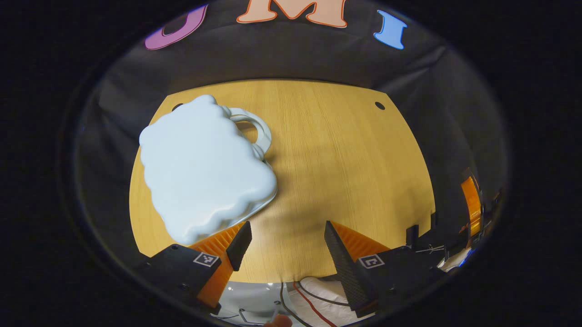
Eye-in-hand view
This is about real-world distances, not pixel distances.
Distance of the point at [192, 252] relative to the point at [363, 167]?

41.9 cm

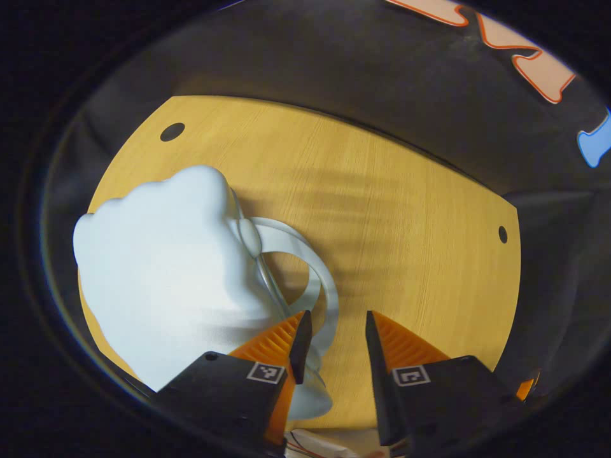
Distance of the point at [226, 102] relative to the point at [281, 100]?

13.3 cm

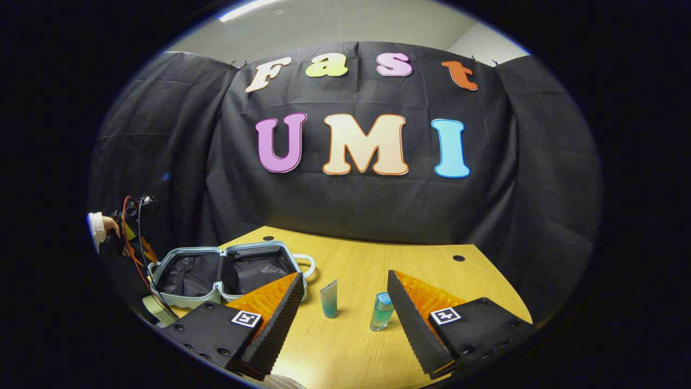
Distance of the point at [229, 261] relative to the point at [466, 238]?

98.3 cm

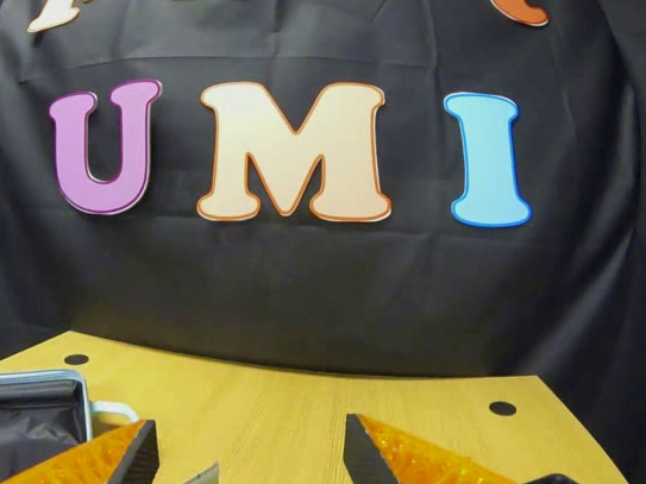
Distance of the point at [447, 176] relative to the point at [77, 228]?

75.1 cm

